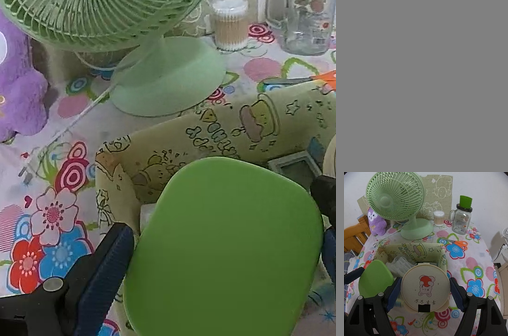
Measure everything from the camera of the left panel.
(1) Can you tell me which is farther away, the yellow cartoon-print fabric box at column 204, row 132 or the surface at column 40, row 251?
Solution: surface at column 40, row 251
(2) Can you tell me which is farther away, the surface at column 164, row 1 or the surface at column 50, row 139?
Solution: surface at column 50, row 139
(3) Can you tell me which is farther away, the surface at column 235, row 71 or the surface at column 133, row 274?
Solution: surface at column 235, row 71
(4) Can you tell me which is farther away, the surface at column 126, row 168 or the surface at column 250, row 242?
Solution: surface at column 126, row 168
(5) Please estimate how far the surface at column 126, row 168 lies from the yellow cartoon-print fabric box at column 204, row 132. In meters, please. Roughly is fine. Digits only.
Solution: 0.07
